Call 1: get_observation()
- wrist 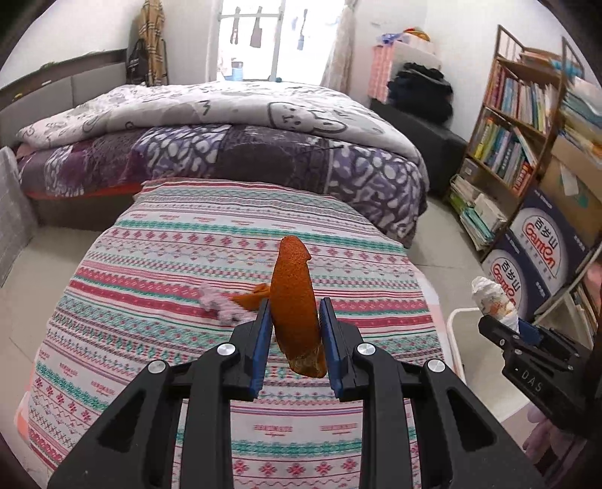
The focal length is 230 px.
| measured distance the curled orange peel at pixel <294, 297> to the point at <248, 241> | 10.7 inches |
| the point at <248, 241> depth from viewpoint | 14.3 inches |
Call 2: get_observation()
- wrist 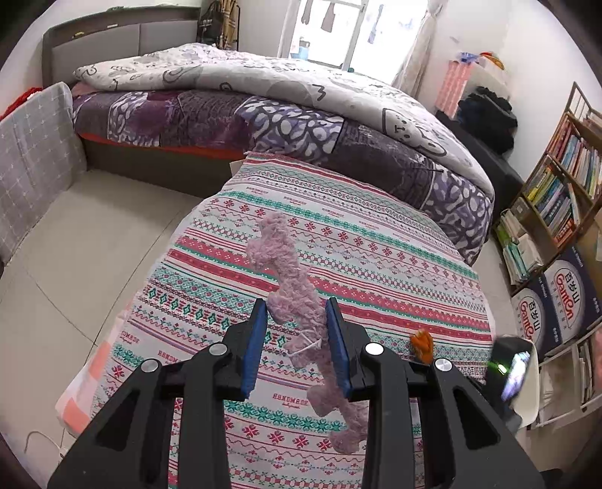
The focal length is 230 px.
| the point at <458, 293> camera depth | 14.3 inches |
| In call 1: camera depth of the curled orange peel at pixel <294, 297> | 4.1 inches |
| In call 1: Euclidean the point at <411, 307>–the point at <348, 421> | 7.7 inches |
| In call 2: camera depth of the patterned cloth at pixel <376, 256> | 14.7 inches |
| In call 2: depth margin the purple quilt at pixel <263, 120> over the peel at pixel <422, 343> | 9.3 inches |
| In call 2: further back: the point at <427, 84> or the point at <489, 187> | The point at <427, 84> |
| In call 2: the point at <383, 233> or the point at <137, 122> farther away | The point at <137, 122> |
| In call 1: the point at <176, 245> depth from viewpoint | 13.3 inches |
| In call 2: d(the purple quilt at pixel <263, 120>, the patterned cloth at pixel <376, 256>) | 16.2 inches |
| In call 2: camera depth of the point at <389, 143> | 19.9 inches |
